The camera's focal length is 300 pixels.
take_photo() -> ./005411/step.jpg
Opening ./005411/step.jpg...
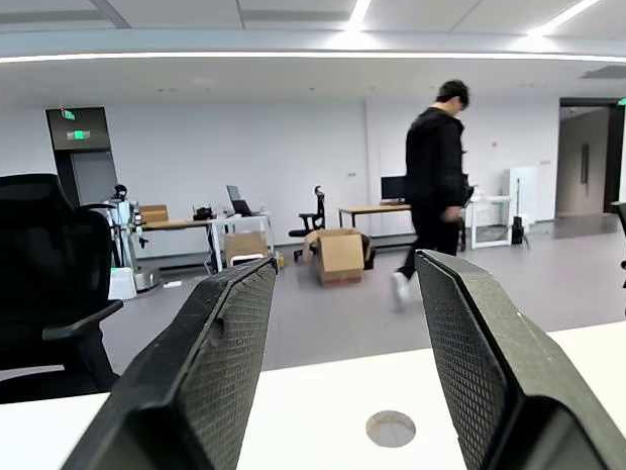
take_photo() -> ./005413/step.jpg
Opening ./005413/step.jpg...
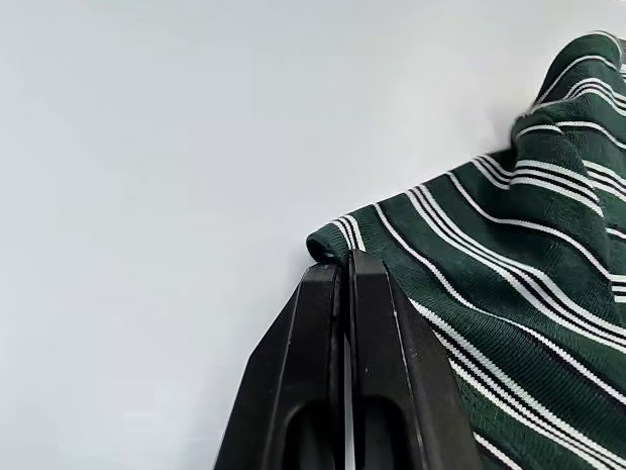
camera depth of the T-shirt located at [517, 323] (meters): 0.089
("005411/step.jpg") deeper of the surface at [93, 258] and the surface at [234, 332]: surface at [93, 258]
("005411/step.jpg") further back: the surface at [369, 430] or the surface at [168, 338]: surface at [369, 430]
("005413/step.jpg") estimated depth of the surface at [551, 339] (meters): 0.083
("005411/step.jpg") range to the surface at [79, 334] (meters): 0.886
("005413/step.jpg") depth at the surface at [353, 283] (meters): 0.071
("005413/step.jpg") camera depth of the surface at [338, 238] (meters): 0.097
